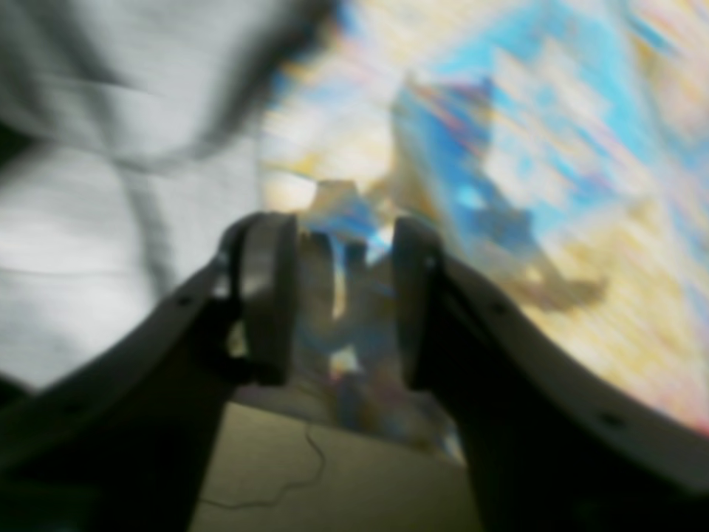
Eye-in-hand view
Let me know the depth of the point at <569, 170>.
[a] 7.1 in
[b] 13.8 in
a

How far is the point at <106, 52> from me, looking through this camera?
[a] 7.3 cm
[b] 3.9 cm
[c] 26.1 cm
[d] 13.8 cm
d

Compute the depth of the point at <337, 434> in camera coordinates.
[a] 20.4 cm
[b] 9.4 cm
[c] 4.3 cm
a

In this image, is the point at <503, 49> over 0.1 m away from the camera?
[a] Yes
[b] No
a

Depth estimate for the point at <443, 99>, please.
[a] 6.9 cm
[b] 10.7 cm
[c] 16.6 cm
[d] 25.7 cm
c

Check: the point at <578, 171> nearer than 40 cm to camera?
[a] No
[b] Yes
b

